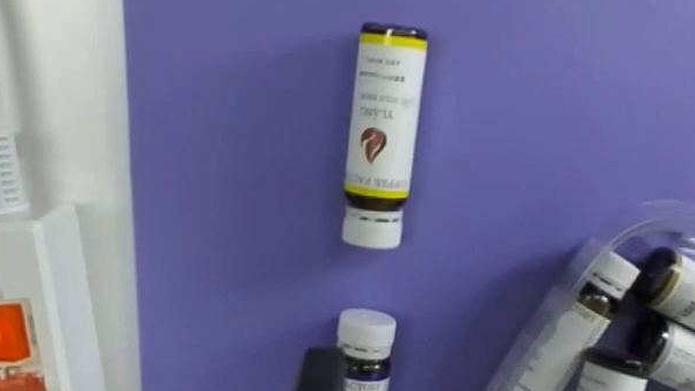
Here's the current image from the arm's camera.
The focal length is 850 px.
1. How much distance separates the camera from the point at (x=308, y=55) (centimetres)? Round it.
about 32 centimetres
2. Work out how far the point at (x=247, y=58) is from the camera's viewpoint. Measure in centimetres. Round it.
about 32 centimetres
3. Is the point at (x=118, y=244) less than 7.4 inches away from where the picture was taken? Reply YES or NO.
NO
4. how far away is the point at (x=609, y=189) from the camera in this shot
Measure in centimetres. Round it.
about 33 centimetres
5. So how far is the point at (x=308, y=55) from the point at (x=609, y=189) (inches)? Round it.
about 5 inches
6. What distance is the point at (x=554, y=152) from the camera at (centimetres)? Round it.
about 33 centimetres
